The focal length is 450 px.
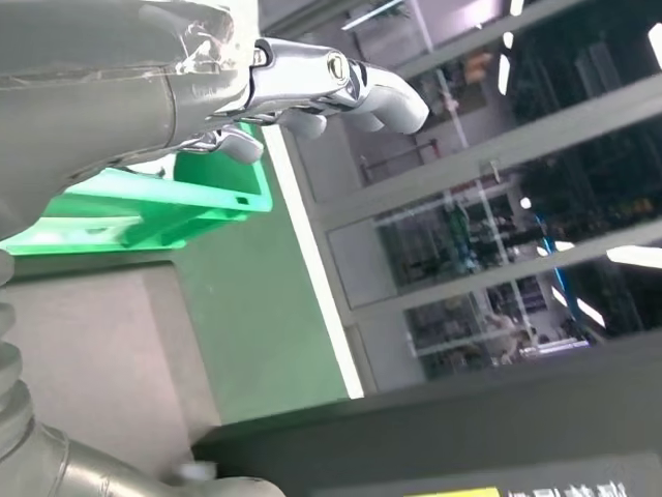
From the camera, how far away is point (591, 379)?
242 mm

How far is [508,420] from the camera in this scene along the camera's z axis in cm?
25.6

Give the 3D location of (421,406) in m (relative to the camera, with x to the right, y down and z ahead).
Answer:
(0.055, 0.096, 0.273)

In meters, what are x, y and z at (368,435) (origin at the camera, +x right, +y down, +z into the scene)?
(0.024, 0.119, 0.285)

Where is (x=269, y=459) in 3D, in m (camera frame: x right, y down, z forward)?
(-0.044, 0.149, 0.312)

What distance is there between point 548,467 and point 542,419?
2.6cm

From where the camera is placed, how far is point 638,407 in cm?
23.5

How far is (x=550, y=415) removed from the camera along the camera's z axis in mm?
249

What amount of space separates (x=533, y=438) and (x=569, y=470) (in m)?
0.023

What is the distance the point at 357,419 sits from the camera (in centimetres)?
28.8

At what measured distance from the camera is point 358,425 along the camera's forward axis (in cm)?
28.8

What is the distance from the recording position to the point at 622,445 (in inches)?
9.34

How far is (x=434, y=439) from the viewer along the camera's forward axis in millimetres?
270

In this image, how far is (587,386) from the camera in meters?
0.243

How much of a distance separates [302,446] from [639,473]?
192 millimetres
